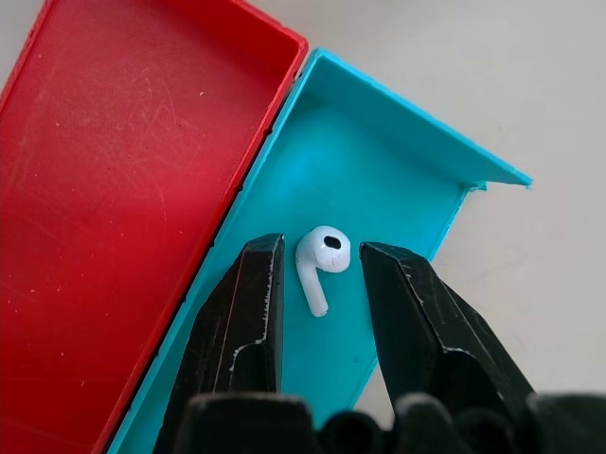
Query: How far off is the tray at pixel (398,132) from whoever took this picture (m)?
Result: Close to 0.119 meters.
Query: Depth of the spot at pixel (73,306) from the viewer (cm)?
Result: Looks like 11.7 centimeters.
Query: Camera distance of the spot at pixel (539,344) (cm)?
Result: Somewhere near 13.8 centimeters.
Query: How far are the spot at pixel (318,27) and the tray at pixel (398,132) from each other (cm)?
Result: Roughly 4.1 centimeters.
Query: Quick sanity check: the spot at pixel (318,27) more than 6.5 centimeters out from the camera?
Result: Yes.
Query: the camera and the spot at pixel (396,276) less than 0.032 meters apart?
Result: No.
